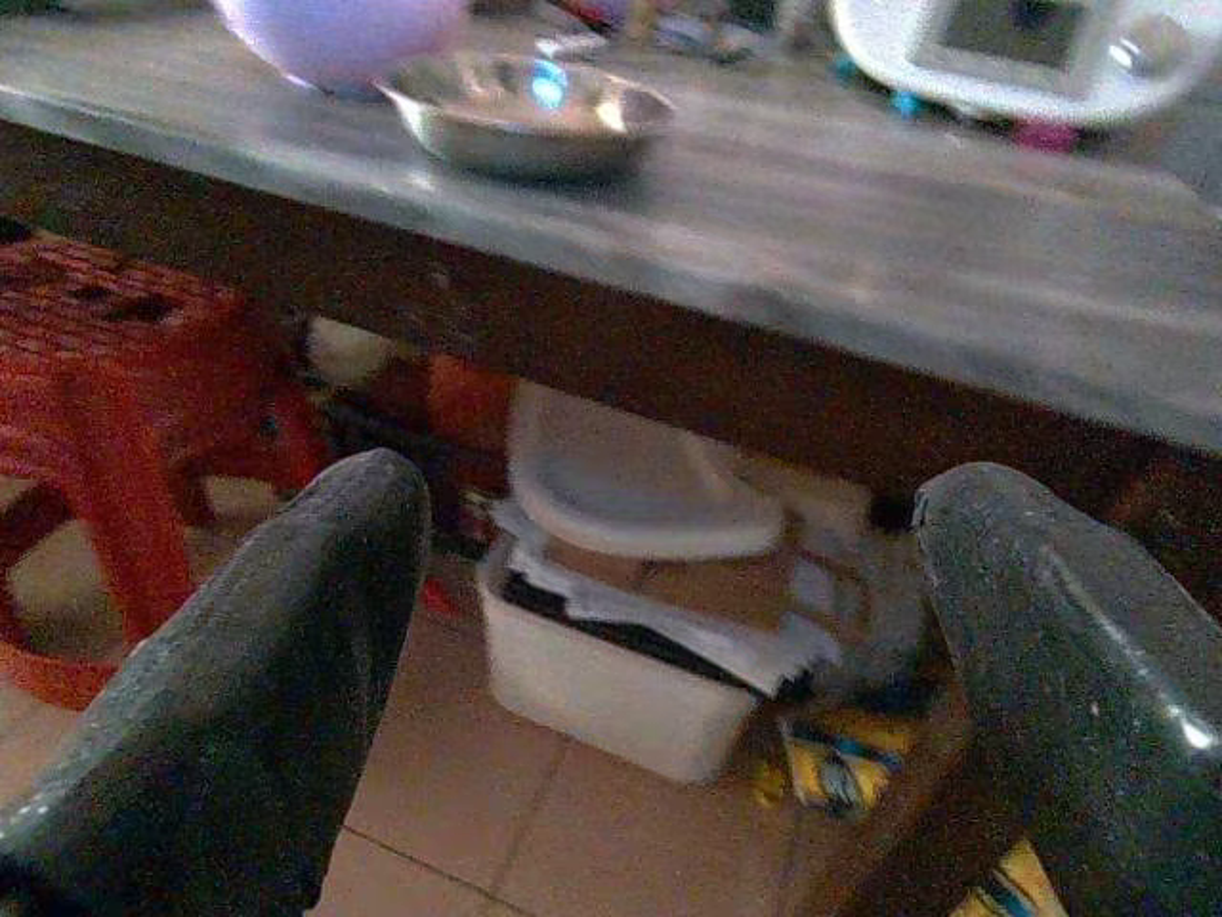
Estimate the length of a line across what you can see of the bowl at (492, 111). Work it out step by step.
True size ~ 12.1 cm
Edge pixels: (386, 94), (654, 138)
Apparent size = sqrt((654 - 386)**2 + (138 - 94)**2) = 272 px
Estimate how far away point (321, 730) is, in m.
0.068
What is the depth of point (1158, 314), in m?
0.317
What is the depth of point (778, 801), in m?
0.865
